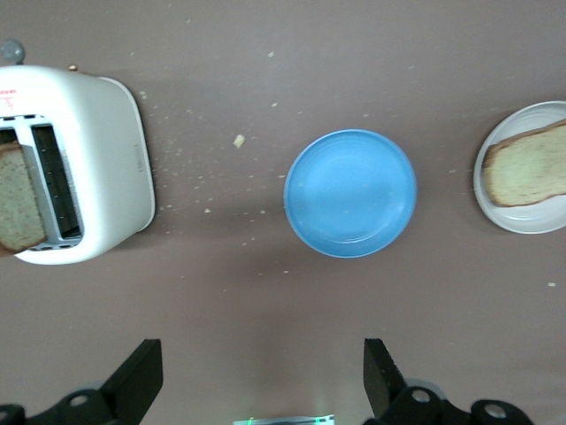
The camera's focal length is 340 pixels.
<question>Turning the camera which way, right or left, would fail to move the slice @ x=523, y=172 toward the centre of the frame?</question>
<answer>left</answer>
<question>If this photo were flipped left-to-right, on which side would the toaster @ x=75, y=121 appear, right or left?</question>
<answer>right</answer>
